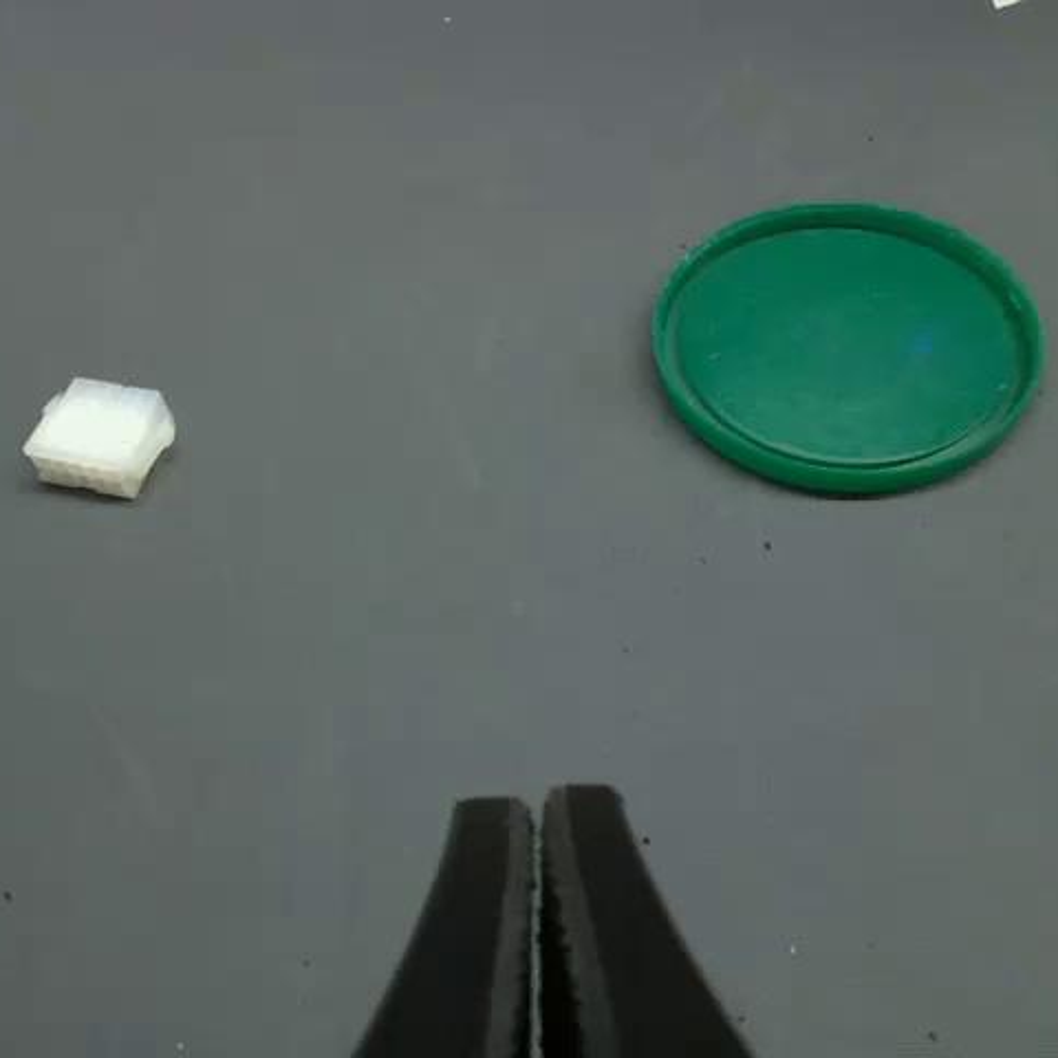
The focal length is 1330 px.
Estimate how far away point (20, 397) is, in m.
0.325
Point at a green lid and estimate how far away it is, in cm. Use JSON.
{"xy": [849, 347], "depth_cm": 30.4}
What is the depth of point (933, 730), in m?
0.250
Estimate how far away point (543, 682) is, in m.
0.264
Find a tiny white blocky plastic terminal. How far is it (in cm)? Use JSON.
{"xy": [100, 439], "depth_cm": 29.8}
